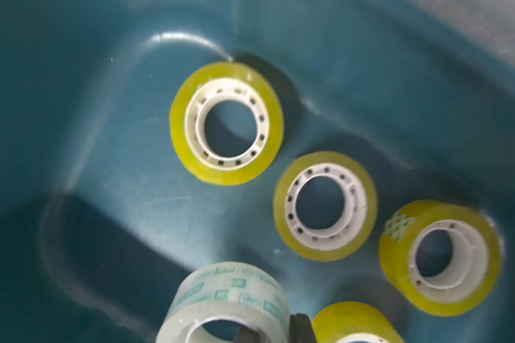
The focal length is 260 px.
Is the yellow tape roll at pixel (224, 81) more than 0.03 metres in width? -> yep
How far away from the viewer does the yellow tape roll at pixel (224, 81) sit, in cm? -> about 11.1 centimetres
